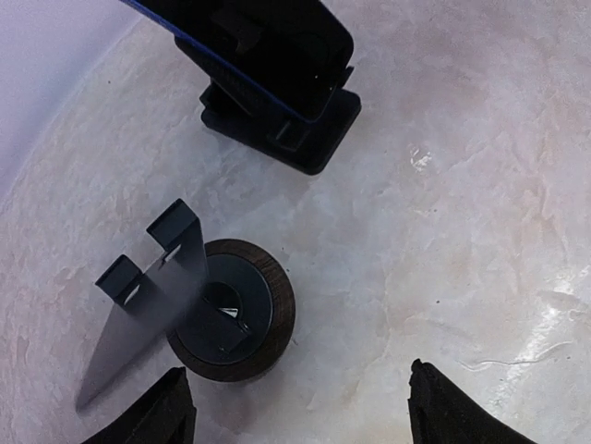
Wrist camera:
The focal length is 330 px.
Estimate how much forward motion is left before the fingertips draw level with the brown disc. Answer: 2.7 inches.
gripper axis vs the black phone stand @ (x=233, y=116): inside 1 inch? Write 1 for yes and 0 for no. Answer: 0
Project the fingertip-to-black phone stand @ (x=233, y=116) vector onto the approach axis: how long is it? Answer: 7.6 inches.
Looking at the gripper, is the brown disc off to its left or its right? Answer: Left.
